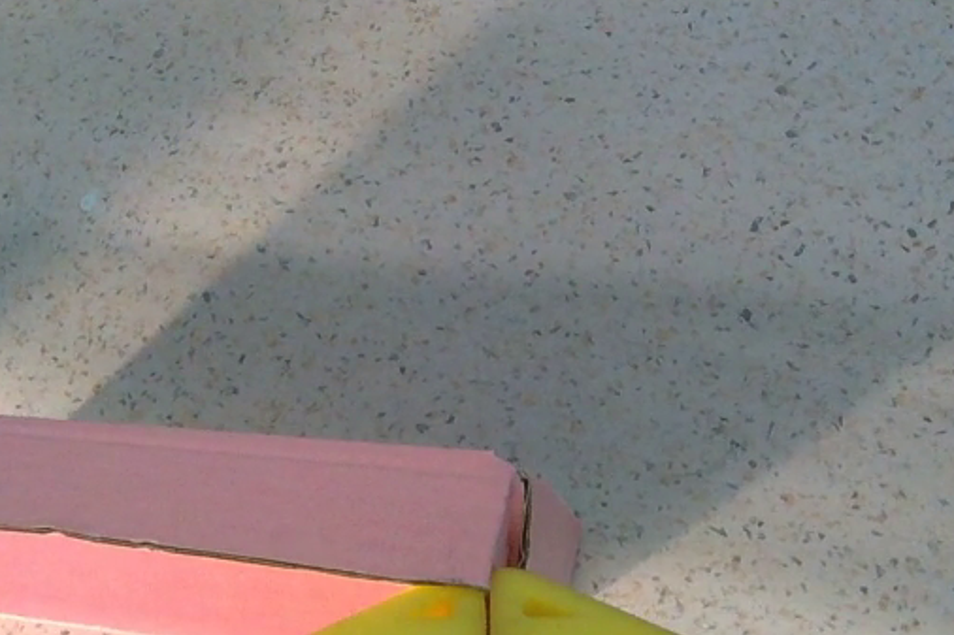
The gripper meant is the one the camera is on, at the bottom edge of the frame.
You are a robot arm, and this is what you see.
Prompt: Are the gripper fingertips closer than 1.2 inches to the paper box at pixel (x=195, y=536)? Reply YES or NO.
Response: NO

